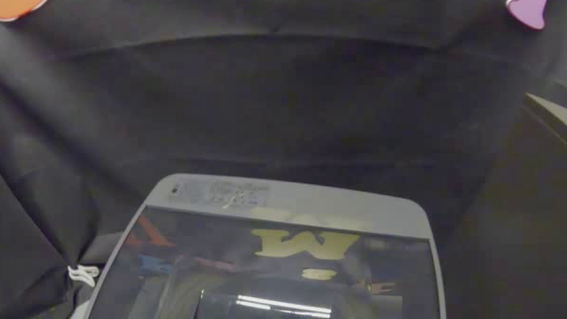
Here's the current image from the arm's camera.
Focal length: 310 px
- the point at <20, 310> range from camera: 26.4 in.
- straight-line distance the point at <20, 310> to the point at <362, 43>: 54.0 in.
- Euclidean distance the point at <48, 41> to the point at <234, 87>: 18.5 in.
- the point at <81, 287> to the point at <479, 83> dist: 58.7 in.
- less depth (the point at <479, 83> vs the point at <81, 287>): The point at <479, 83>.
